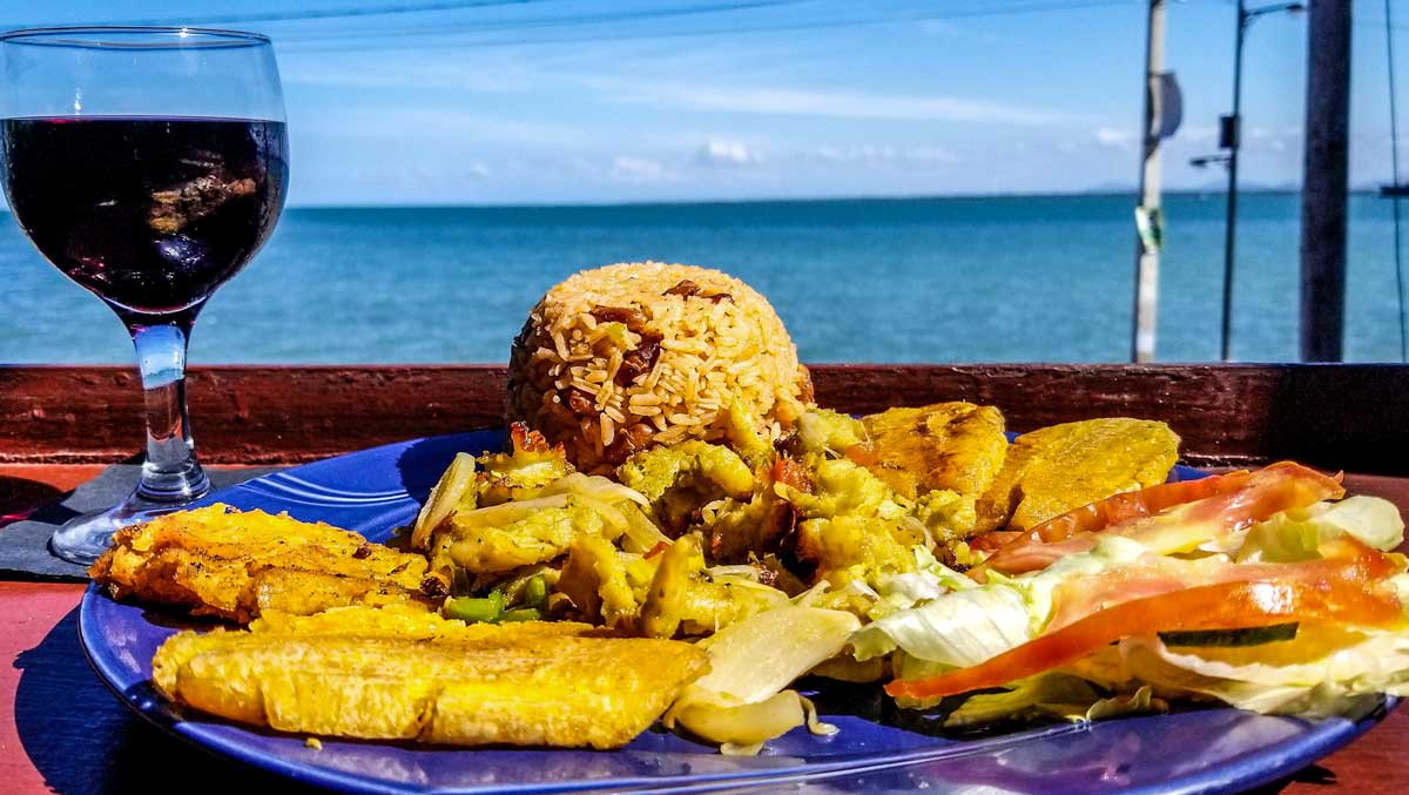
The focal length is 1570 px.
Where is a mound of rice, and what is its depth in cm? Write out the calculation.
Location: (653, 361)
Edges: (509, 370), (796, 352)
Size in pixels = √((796 - 509)² + (370 - 352)²) = 288 px
Real size ≈ 9.0 cm
Distance = focal length · real size / size in pixels = 1570 · 9.0 / 288 = 49.1 cm
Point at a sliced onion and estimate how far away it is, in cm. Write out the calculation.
Location: (443, 498)
Edges: (413, 547), (470, 455)
Size in pixels = √((470 - 413)² + (547 - 455)²) = 108 px
Real size ≈ 2.7 cm
Distance = focal length · real size / size in pixels = 1570 · 2.7 / 108 = 39.2 cm
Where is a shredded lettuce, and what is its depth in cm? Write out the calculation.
Location: (981, 610)
Edges: (857, 654), (1144, 550)
Size in pixels = √((1144 - 857)² + (654 - 550)²) = 305 px
Real size ≈ 5.8 cm
Distance = focal length · real size / size in pixels = 1570 · 5.8 / 305 = 29.9 cm
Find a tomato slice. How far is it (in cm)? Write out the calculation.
Location: (1170, 514)
Edges: (970, 571), (1336, 478)
Size in pixels = √((1336 - 970)² + (571 - 478)²) = 378 px
Real size ≈ 8.2 cm
Distance = focal length · real size / size in pixels = 1570 · 8.2 / 378 = 34.1 cm
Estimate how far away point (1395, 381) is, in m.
0.480
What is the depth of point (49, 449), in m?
0.525
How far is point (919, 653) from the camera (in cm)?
29.3
